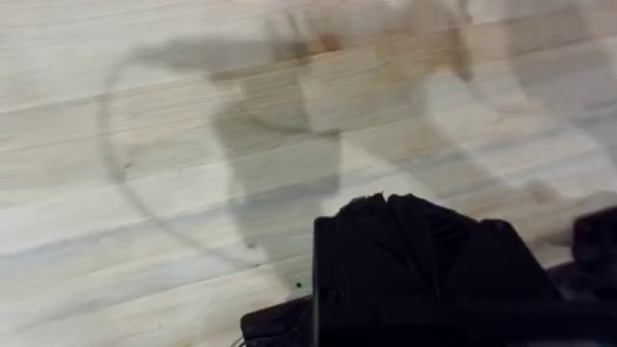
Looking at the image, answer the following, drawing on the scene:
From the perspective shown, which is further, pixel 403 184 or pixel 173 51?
pixel 403 184

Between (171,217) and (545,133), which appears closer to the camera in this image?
(171,217)

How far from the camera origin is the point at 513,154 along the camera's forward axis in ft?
1.534

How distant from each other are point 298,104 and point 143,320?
313mm

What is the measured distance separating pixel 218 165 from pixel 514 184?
0.393 meters

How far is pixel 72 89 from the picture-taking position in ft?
1.119

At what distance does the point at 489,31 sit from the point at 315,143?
247mm

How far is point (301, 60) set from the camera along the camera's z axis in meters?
0.380

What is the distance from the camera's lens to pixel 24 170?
350 millimetres

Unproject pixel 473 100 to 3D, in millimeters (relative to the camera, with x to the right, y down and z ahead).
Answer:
(209, -95, 436)

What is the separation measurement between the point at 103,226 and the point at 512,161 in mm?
509

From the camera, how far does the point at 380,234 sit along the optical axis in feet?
0.533

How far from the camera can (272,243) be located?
16.78 inches

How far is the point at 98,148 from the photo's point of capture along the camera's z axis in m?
0.359

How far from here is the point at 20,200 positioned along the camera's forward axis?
0.356m

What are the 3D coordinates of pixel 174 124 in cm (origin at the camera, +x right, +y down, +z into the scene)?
(-13.7, -5.5, 36.9)

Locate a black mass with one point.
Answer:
[415,252]

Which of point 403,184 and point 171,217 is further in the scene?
point 403,184
